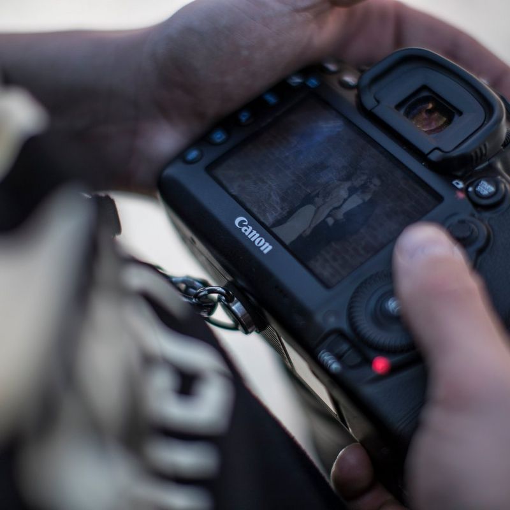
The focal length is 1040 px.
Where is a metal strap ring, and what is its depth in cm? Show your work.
Location: (212, 292)
Edges: (194, 294), (233, 294)
Span in the image = 233 - 194 = 39 px
Physical span ≈ 1.4 cm
Depth = focal length * physical span / span in the image = 1040 * 1.4 / 39 = 37.3 cm
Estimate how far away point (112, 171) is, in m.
0.446
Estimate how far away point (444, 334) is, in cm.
30.5
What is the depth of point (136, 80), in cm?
43.3
